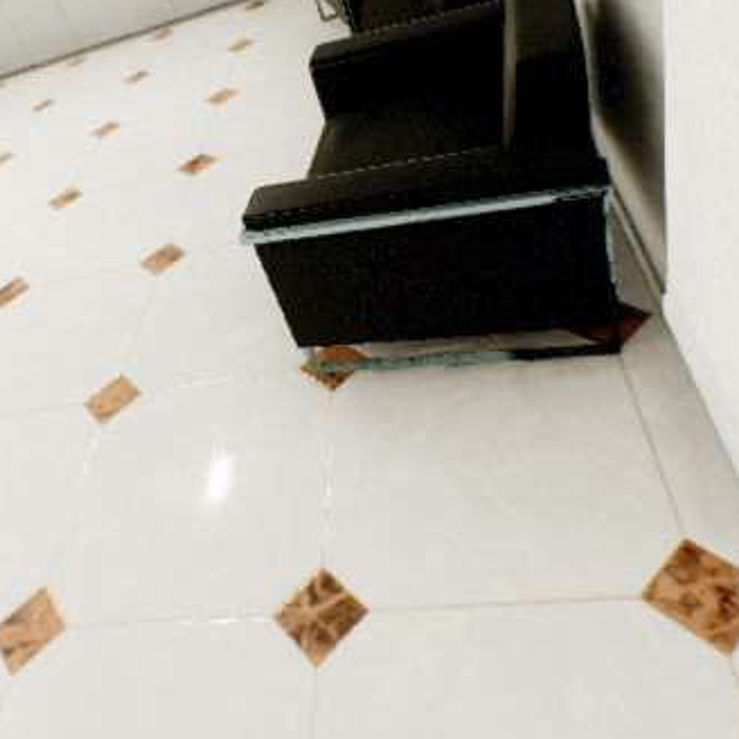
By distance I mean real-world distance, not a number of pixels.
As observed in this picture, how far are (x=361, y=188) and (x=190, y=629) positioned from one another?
3.54 ft

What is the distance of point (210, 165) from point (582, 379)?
211 centimetres

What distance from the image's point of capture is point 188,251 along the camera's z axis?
2.80m

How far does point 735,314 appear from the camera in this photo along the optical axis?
146cm

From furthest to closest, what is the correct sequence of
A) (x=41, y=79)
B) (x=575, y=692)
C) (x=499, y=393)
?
1. (x=41, y=79)
2. (x=499, y=393)
3. (x=575, y=692)

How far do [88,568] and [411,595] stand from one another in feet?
2.75

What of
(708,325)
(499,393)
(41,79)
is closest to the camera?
(708,325)

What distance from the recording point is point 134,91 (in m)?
4.31

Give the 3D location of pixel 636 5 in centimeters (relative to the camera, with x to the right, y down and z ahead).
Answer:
(58, -81, 161)

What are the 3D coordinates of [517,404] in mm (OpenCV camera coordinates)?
(353, 75, 1910)

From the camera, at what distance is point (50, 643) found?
1734 millimetres

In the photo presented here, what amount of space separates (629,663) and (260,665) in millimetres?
714

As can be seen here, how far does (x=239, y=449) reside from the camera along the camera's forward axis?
2.01 m

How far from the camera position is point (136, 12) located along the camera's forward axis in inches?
196

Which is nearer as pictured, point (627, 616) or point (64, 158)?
point (627, 616)

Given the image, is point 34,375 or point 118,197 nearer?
point 34,375

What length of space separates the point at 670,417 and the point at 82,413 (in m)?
1.68

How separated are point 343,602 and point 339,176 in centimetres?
96

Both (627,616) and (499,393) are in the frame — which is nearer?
(627,616)

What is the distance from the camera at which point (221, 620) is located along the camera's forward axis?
1.68 meters

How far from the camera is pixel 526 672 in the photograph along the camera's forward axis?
4.87 feet

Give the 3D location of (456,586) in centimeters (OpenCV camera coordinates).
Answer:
(16, 44, 162)

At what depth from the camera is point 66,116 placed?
4331 mm
